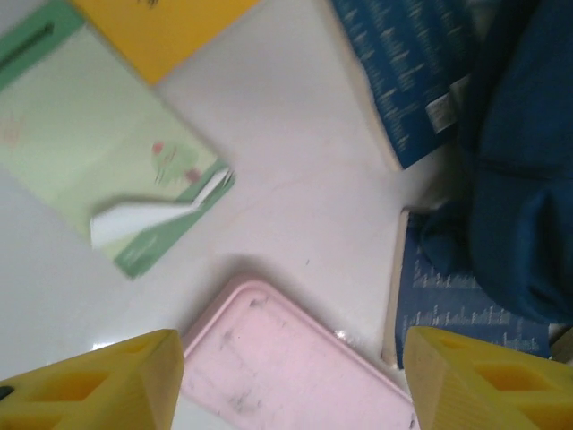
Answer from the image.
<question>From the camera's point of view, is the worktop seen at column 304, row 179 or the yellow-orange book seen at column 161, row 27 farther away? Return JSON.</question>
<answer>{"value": "worktop"}</answer>
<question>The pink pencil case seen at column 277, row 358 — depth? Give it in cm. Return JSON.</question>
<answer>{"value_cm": 25}</answer>
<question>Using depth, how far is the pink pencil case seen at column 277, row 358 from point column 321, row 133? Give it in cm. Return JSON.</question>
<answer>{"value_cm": 17}</answer>
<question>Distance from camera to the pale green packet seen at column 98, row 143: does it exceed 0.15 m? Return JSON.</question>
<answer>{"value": true}</answer>
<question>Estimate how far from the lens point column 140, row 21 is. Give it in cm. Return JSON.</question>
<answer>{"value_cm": 21}</answer>
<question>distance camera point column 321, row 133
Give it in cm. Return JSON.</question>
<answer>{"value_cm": 27}</answer>
